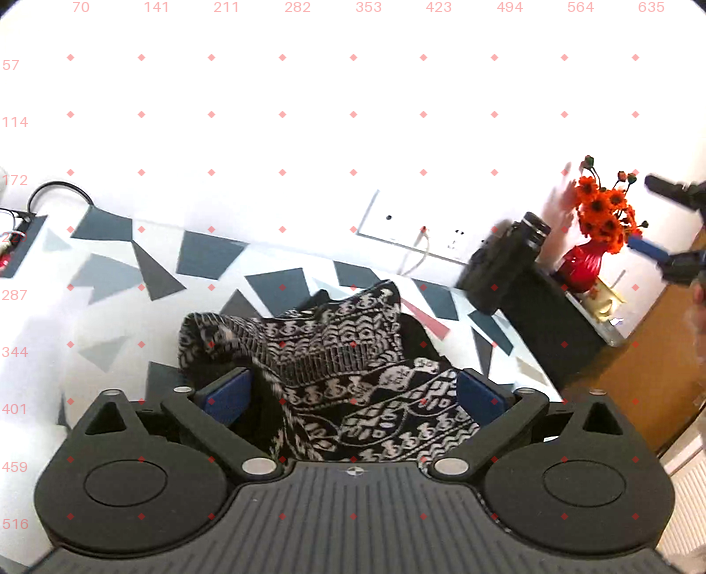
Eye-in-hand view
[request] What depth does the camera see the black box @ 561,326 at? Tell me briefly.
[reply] Close to 24.8 in.
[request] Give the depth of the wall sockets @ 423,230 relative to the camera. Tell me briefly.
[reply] That's 24.9 in.
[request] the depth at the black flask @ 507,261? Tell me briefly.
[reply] That's 25.7 in.
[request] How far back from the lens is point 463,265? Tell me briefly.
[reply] It's about 28.7 in away.
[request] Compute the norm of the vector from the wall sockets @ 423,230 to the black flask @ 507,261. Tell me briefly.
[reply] About 7.9 in apart.
